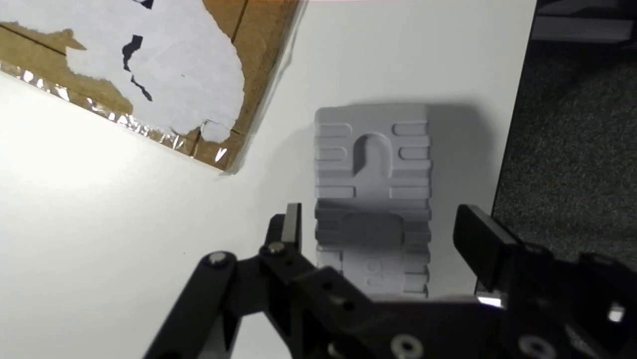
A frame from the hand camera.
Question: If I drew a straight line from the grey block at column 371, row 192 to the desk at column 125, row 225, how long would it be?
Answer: The grey block at column 371, row 192 and the desk at column 125, row 225 are 17.4 cm apart.

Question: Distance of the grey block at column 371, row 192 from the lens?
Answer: The z-distance from the camera to the grey block at column 371, row 192 is 15.4 cm.

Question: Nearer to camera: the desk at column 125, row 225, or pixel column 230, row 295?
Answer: Checking the desk at column 125, row 225 against pixel column 230, row 295, the one with less depth is pixel column 230, row 295.

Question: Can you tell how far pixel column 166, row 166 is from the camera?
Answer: From the lens, pixel column 166, row 166 is about 21.9 cm away.

